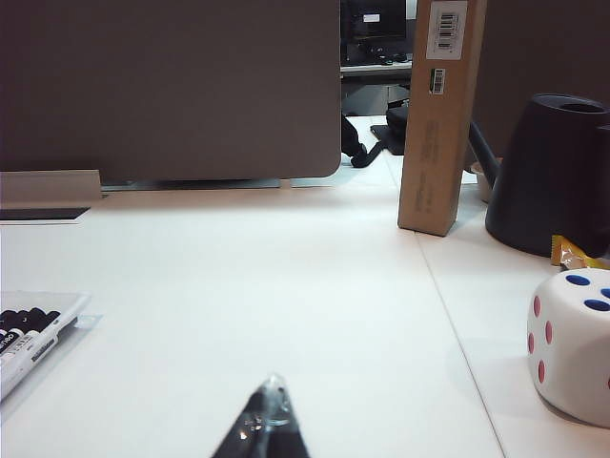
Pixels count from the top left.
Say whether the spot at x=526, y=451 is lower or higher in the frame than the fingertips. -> lower
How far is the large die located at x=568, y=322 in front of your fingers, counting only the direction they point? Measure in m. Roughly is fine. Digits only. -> 0.15
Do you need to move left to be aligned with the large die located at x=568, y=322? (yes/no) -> no
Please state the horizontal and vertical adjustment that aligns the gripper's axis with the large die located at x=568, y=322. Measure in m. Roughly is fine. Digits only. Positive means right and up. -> 0.17, -0.12
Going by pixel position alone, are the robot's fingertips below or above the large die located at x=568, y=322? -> below
